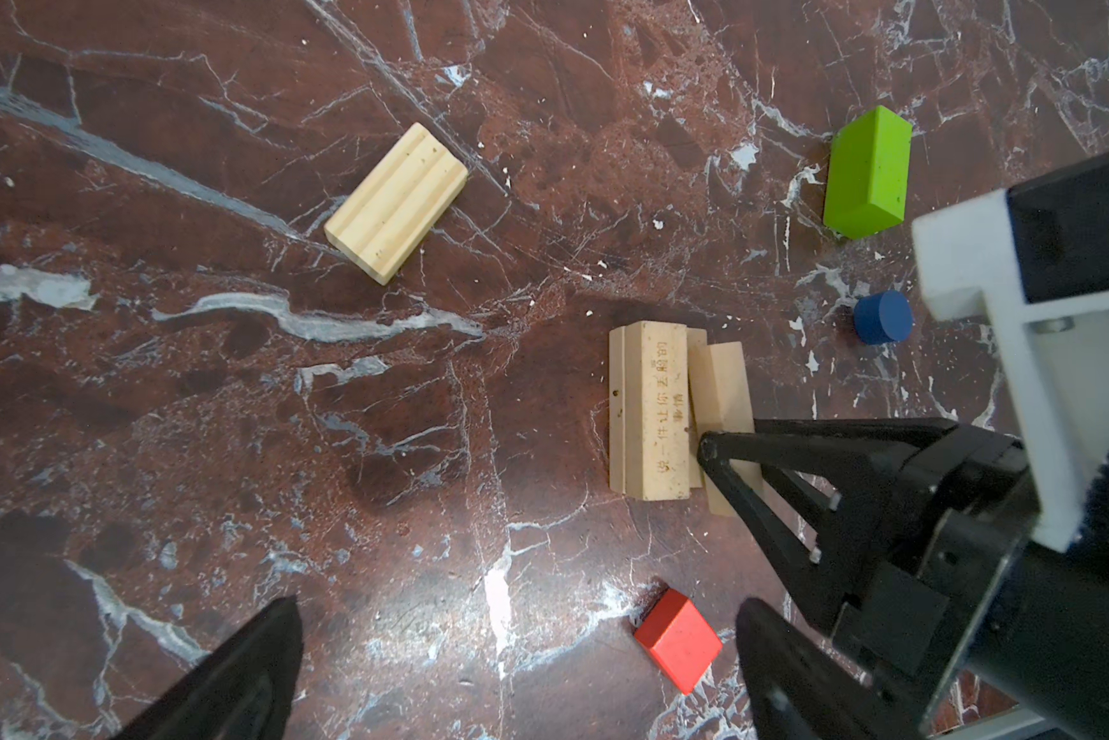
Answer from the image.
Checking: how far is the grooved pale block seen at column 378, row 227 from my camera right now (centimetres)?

17.7 centimetres.

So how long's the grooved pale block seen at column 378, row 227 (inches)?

2.4 inches.

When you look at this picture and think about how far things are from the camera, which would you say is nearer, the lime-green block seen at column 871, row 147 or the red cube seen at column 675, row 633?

The red cube.

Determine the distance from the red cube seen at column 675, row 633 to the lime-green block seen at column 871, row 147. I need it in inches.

11.1 inches.

